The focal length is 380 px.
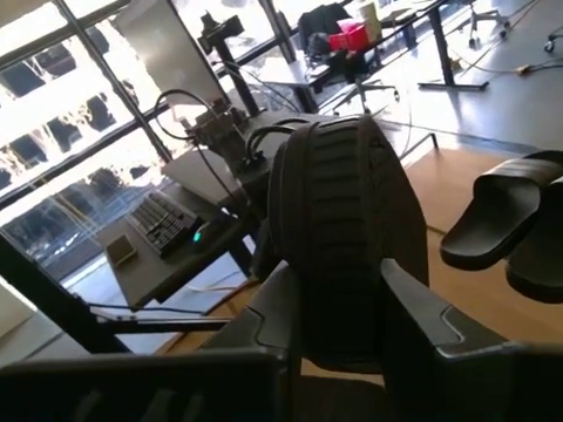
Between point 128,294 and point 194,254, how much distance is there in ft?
0.654

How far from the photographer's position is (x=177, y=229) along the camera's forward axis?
1128 mm

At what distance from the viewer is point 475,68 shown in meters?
3.402

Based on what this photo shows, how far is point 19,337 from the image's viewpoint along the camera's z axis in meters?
3.319

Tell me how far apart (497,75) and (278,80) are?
1.896 m

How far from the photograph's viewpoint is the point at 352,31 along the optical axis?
258.8 cm

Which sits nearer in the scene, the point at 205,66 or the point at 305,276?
the point at 305,276

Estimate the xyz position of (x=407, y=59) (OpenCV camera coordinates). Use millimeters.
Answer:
(1380, -1659, 4061)

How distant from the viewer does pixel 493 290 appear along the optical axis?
61.5 cm

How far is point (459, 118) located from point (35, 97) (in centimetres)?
330.9

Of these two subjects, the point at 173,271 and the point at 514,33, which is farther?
the point at 514,33

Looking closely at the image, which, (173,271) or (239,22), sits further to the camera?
(239,22)

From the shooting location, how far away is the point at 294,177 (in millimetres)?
96

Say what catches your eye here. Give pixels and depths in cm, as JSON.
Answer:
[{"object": "ridged sole", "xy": [350, 199], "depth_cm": 9.1}]

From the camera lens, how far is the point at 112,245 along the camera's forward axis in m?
1.320

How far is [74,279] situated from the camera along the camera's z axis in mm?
3238

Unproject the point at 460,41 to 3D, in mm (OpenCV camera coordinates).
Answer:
(1874, -1775, 3851)

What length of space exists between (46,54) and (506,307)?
3.522m
